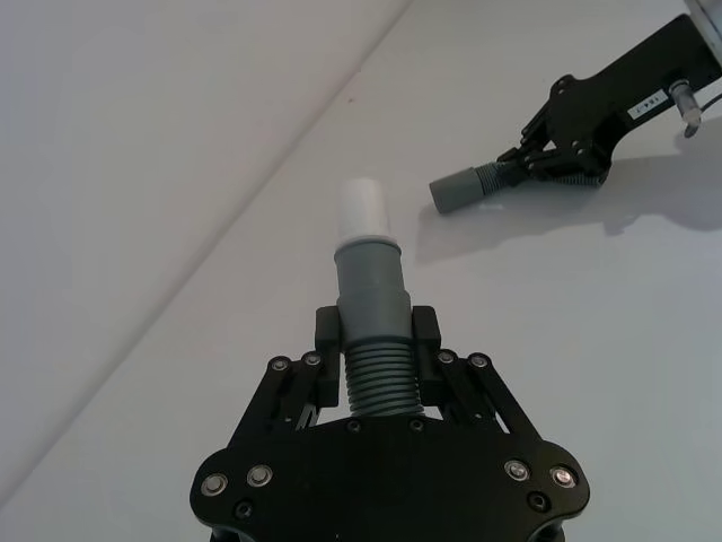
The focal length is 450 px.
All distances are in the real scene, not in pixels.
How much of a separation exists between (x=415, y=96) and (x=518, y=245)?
0.296 metres

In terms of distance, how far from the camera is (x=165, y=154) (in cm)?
44.9

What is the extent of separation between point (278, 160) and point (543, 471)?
1.738 feet

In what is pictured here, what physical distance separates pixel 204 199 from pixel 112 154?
0.368ft

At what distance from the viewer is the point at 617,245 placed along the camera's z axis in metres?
0.310

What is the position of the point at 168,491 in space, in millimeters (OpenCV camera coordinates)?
(-125, 143, 288)

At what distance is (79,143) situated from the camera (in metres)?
0.376

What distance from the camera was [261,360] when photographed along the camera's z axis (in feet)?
1.140

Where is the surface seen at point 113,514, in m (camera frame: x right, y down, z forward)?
(-0.160, 0.157, 0.286)

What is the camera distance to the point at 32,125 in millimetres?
344

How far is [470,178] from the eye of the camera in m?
0.370

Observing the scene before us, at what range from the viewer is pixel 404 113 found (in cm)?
54.1

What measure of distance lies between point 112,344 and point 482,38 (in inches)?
22.75

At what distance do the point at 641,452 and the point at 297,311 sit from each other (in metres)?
0.255

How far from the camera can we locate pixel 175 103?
17.78 inches

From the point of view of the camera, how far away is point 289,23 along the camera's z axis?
0.546 m

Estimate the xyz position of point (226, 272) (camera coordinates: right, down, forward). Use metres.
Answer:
(-0.132, 0.000, 0.439)

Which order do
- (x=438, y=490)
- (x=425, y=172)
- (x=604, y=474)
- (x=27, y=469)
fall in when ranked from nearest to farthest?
1. (x=438, y=490)
2. (x=604, y=474)
3. (x=27, y=469)
4. (x=425, y=172)

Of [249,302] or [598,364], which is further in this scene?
[249,302]

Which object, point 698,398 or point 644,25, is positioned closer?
point 698,398

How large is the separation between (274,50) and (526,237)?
0.388 meters

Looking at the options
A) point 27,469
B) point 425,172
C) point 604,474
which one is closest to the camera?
point 604,474

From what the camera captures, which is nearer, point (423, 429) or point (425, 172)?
point (423, 429)
